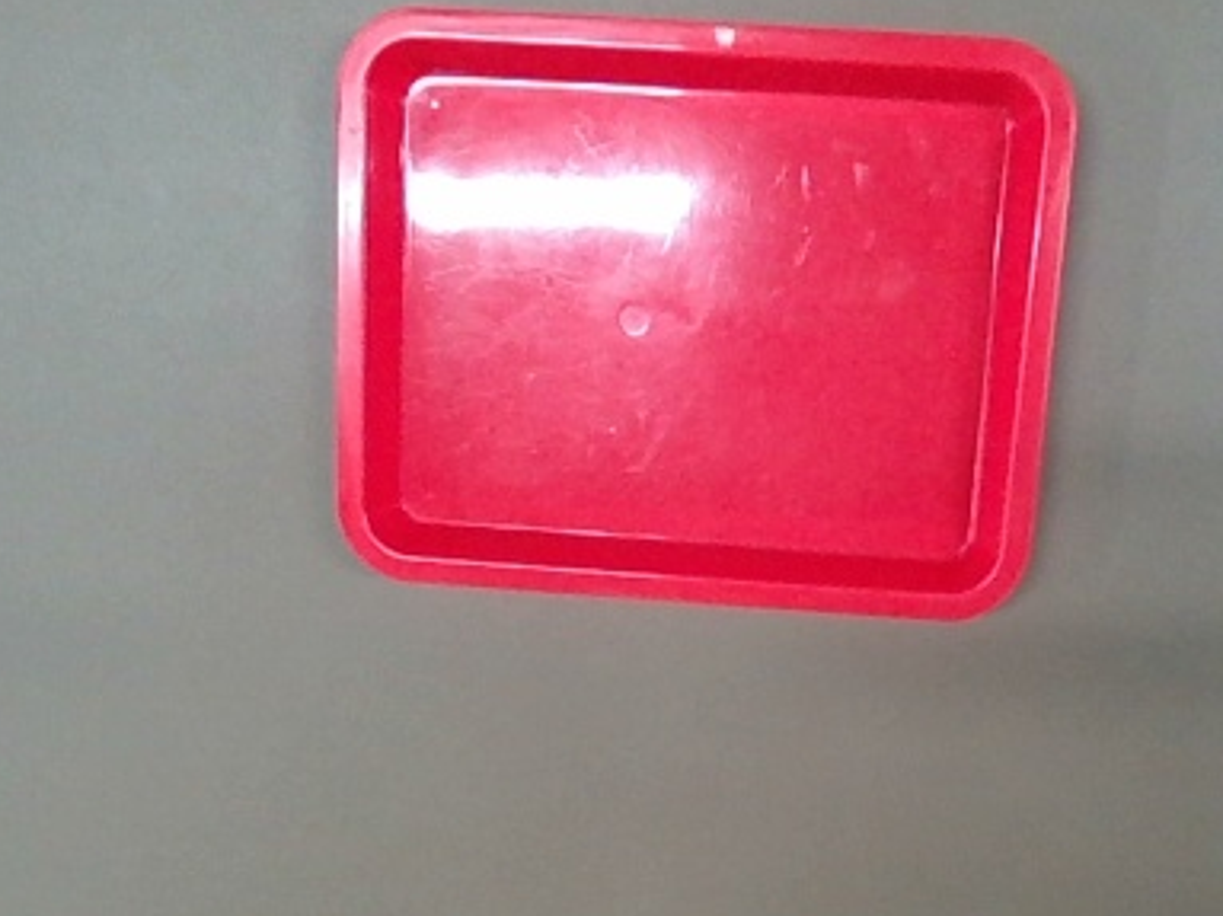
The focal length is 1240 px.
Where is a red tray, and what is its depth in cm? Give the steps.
Location: (697, 295)
Edge pixels: (339, 286), (1053, 334)
Span in pixels = sqrt((1053 - 339)^2 + (334 - 286)^2) = 716 px
Real span ≈ 33.3 cm
Depth = focal length * real span / span in pixels = 1240 * 33.3 / 716 = 57.7 cm
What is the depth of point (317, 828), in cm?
66.5
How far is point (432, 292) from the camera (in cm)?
60.3
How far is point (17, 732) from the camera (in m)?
0.662
